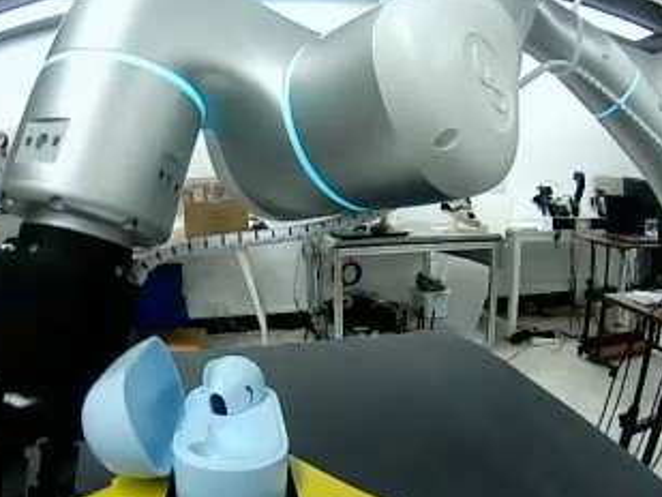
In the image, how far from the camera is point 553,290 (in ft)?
11.528

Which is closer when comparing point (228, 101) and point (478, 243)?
point (228, 101)

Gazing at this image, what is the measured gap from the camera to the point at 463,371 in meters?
0.555

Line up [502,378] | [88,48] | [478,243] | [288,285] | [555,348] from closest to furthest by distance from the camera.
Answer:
[88,48]
[502,378]
[478,243]
[555,348]
[288,285]

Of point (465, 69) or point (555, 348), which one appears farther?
point (555, 348)

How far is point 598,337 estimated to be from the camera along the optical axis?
248.3 cm

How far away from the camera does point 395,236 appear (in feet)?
7.614

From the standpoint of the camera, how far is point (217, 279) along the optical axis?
3024 mm

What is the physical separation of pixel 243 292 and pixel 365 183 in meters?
2.948

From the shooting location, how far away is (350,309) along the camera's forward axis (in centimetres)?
290.0

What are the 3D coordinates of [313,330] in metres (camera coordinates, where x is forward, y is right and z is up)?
(2.902, -0.106, -0.532)

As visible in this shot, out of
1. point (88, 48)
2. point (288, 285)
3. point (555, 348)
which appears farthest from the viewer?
point (288, 285)

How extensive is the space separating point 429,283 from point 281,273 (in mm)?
1024

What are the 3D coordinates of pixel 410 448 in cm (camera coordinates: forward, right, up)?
(38.2, 7.9, -17.9)

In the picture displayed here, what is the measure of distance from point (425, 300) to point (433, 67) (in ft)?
9.454

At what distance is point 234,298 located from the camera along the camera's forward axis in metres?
3.070

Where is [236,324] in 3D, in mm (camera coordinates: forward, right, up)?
(3105, -659, -535)

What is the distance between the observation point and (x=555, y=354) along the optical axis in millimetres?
2591

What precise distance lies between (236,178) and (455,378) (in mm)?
410

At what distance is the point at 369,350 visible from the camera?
2.129 ft

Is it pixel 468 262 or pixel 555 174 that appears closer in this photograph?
pixel 468 262

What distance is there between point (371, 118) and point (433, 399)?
382mm

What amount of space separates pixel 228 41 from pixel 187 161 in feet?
0.220
